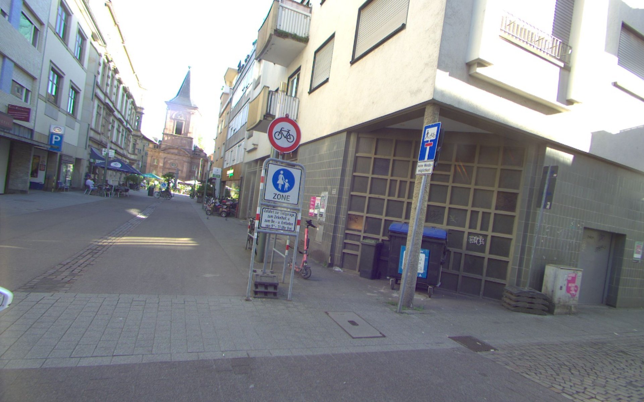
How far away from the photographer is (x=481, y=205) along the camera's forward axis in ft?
25.6

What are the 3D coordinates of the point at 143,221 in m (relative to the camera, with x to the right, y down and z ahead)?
(-8.01, 0.49, 14.71)

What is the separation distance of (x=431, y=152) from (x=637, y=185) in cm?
733

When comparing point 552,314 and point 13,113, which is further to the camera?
point 13,113

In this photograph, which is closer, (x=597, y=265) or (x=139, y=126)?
(x=597, y=265)

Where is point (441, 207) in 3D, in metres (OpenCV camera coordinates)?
(2.89, -0.06, 8.09)

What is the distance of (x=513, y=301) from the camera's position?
6.99m

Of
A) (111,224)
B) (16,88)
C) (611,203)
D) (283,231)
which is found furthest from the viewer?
(16,88)

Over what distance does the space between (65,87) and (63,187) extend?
6334 mm

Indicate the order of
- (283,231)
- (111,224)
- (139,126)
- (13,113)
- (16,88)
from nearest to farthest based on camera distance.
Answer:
(283,231) → (111,224) → (13,113) → (16,88) → (139,126)

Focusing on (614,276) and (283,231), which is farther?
(614,276)

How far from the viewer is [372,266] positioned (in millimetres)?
8061

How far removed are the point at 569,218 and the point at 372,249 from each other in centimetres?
464

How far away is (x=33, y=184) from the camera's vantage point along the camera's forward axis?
21.5 meters

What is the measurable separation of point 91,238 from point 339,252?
644 centimetres

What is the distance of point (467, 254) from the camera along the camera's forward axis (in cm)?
780

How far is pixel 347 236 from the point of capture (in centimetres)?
895

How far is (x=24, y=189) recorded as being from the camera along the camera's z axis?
57.9ft

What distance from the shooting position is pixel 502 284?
755 cm

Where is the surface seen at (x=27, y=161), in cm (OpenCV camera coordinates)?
(-1573, -248, 1760)

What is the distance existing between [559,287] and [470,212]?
2333 mm

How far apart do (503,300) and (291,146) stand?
18.3ft

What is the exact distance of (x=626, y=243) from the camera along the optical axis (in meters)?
8.80
